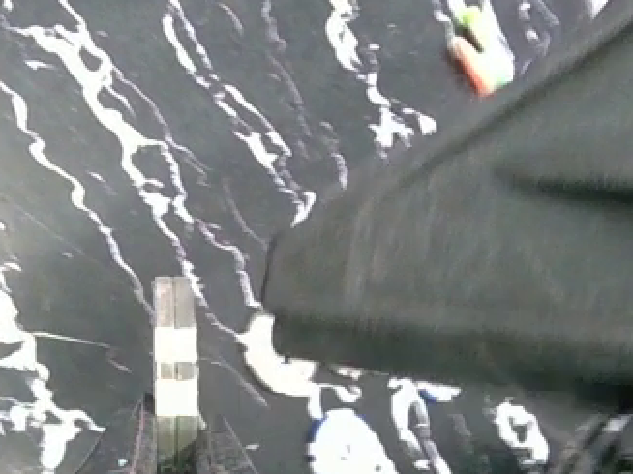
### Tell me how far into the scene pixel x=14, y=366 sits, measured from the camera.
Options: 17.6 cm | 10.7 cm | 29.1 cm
29.1 cm

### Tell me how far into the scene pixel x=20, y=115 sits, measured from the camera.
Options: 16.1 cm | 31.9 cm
31.9 cm

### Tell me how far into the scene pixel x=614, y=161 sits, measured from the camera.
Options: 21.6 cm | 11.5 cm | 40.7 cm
11.5 cm

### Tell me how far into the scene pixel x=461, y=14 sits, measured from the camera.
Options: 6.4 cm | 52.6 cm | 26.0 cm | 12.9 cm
52.6 cm

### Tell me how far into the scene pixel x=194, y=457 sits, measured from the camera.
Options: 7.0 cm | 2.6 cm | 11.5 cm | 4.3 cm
11.5 cm

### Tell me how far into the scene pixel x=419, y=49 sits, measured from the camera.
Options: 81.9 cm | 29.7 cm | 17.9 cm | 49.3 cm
49.3 cm

